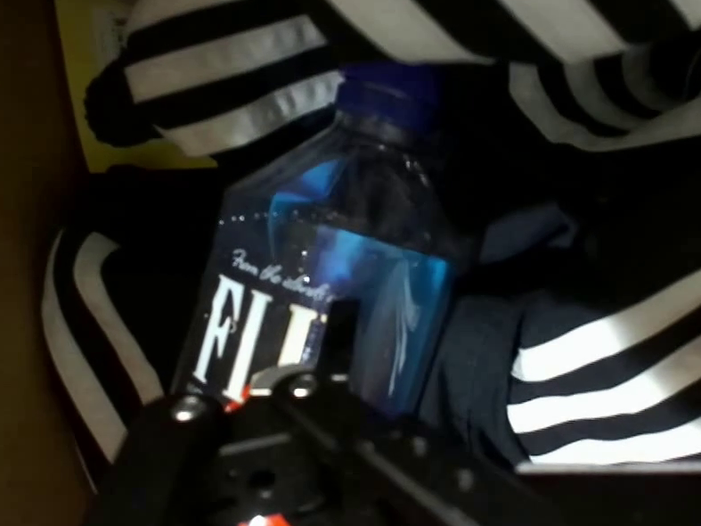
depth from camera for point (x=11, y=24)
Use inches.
approximately 8.4 in
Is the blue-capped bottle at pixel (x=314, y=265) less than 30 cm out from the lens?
yep
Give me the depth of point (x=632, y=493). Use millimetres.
approximately 89 mm
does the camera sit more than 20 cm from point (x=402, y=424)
nope
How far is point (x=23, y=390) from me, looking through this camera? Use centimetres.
approximately 21.6 cm
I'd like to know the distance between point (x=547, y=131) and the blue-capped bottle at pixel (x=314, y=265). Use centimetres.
approximately 8.3 cm
